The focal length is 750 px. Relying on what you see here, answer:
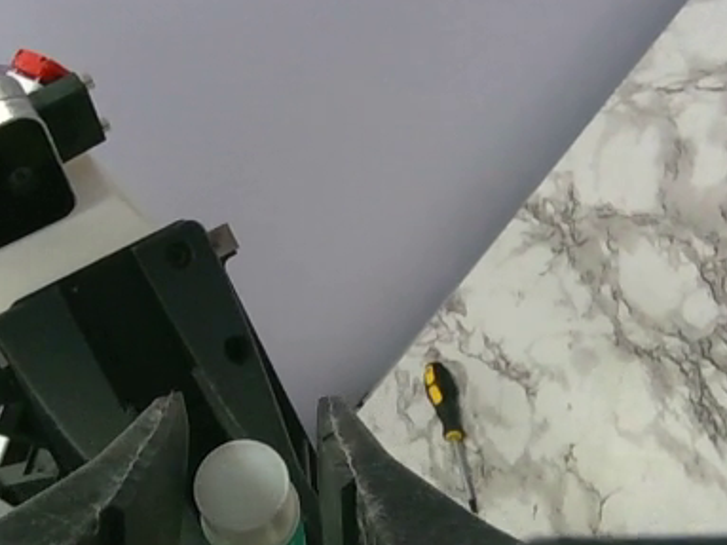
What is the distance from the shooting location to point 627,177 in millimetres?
672

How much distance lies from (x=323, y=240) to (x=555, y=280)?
0.232 m

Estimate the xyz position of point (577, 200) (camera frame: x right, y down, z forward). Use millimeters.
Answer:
(193, -65, 705)

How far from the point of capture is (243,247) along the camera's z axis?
2.449ft

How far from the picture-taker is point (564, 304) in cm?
64.9

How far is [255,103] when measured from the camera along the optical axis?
696 millimetres

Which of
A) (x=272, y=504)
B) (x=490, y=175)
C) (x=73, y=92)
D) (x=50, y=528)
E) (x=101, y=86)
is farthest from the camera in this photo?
(x=490, y=175)

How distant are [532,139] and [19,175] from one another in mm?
658

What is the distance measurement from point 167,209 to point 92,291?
51.9 cm

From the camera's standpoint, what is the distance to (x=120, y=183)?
686mm

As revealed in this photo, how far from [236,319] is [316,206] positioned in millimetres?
556

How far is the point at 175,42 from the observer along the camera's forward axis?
2.146 ft

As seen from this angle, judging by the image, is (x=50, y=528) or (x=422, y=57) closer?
(x=50, y=528)

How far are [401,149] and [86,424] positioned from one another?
23.78 inches

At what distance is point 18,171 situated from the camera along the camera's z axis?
0.199 meters

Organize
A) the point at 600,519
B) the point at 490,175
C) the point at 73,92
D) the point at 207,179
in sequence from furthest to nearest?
the point at 490,175
the point at 207,179
the point at 600,519
the point at 73,92

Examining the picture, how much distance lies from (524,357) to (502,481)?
11.1 centimetres

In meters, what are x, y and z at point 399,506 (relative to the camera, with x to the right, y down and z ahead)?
(0.004, 0.028, 0.088)

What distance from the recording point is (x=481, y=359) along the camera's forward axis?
2.278ft

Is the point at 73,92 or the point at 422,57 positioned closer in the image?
the point at 73,92

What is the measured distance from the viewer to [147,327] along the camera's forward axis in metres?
0.209

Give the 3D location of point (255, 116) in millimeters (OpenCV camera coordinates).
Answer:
(-102, -146, 700)

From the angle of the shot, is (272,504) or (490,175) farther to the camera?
(490,175)
